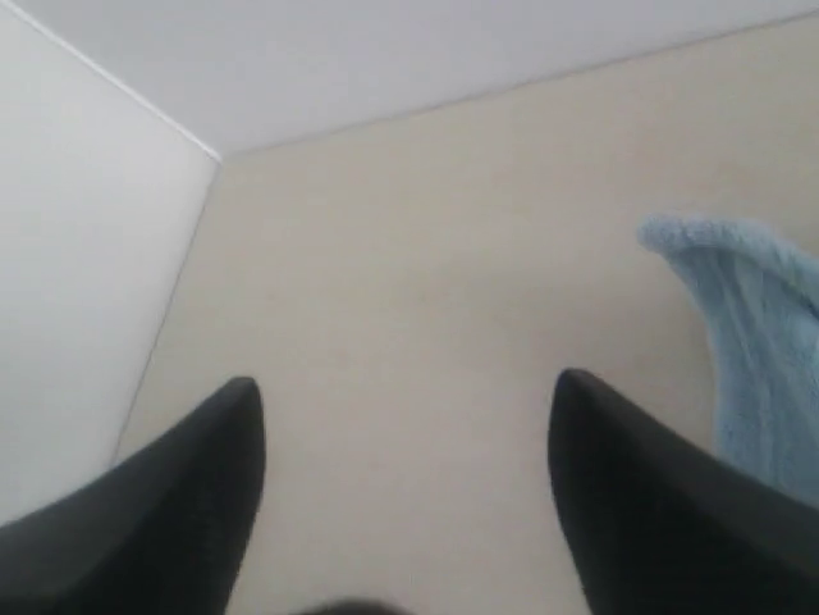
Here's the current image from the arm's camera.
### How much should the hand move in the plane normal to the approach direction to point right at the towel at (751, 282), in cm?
Move the gripper 14.9 cm right and 2.7 cm down.

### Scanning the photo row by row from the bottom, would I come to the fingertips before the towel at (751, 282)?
Yes.

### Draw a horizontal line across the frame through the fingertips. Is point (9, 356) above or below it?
Point (9, 356) appears above the fingertips in the frame.

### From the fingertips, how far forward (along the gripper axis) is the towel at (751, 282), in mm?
Looks like 159 mm.

